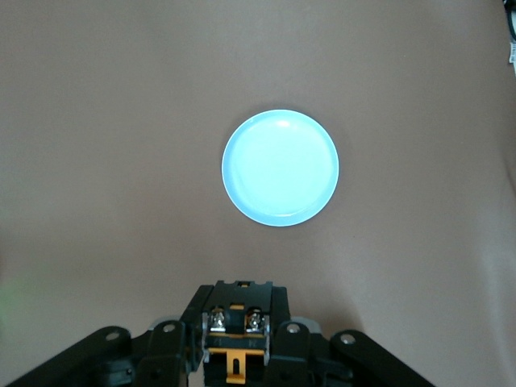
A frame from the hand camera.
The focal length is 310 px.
Query: I'm about to grab the blue plate. How wide is it? Reply in plain English.
Result: Around 7.4 inches across.
Query: How far is the blue plate from me, looking through this camera? Reply in plain English.
Result: 20.1 inches from the camera.
Query: How far is the blue plate seen at x=280, y=168 from the switch seen at x=238, y=311? Reply in plain English.
Result: It's about 15.4 inches.
